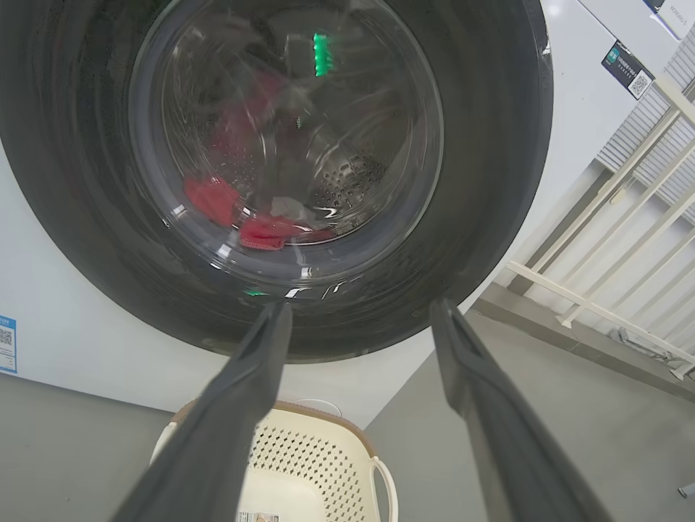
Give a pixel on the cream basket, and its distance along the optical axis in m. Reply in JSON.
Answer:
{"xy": [331, 449], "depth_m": 0.520}

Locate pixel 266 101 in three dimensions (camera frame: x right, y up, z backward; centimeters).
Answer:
(-8.6, 16.9, -37.0)

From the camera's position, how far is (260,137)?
0.394 metres

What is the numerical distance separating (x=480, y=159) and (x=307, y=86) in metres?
0.188

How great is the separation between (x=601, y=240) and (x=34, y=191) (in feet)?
5.822

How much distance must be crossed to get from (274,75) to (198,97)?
8.3 cm

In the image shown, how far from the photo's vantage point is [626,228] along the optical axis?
56.36 inches

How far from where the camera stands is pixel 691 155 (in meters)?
1.270

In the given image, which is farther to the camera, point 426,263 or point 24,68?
point 426,263

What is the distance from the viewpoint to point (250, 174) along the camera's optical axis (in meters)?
0.420

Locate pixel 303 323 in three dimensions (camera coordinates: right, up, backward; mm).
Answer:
(-50, -75, -415)

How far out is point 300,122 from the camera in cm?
38.2

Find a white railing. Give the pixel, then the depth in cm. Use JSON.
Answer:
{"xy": [677, 240], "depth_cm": 144.3}

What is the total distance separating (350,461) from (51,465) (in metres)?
0.376

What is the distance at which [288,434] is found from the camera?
1.659ft

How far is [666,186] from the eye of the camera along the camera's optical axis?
1.338m

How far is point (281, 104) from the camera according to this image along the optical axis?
37.1 centimetres

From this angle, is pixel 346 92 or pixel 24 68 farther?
pixel 346 92
